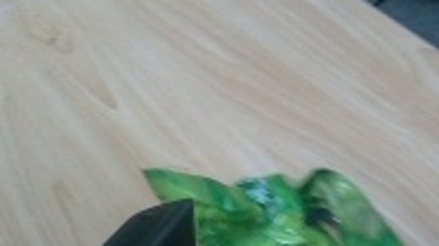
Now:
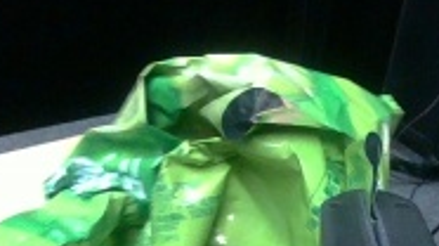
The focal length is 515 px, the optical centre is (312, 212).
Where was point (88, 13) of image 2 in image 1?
out of view
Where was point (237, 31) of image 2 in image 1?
out of view
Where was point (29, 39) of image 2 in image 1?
out of view
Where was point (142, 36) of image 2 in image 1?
out of view
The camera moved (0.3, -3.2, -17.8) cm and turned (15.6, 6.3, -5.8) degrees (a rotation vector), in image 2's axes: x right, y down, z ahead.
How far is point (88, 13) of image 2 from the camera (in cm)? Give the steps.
Match in image 1: out of view, so can't triangulate
Depth by eye ≈ 121.4 cm
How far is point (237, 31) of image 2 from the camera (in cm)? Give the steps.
Match in image 1: out of view, so can't triangulate
Depth by eye ≈ 152.9 cm
